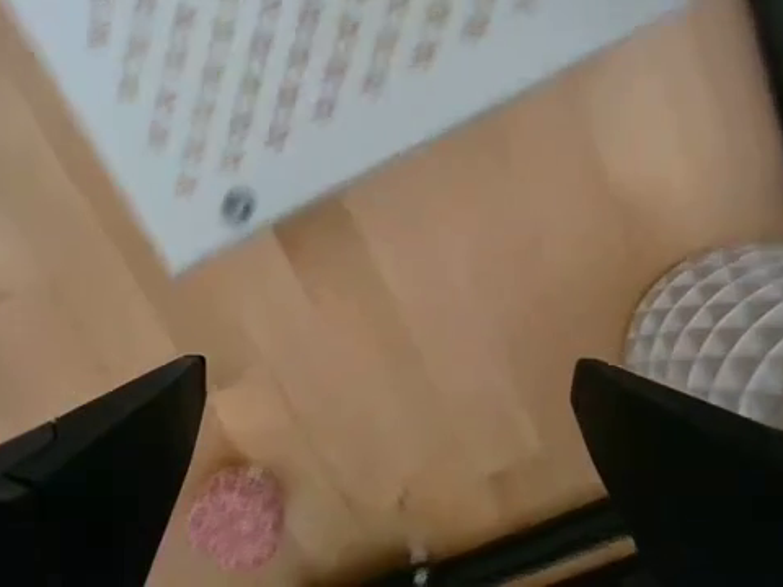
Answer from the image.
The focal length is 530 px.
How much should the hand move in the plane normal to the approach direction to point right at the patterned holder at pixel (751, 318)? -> right 179 mm; down 42 mm
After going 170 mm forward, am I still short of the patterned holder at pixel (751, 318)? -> no
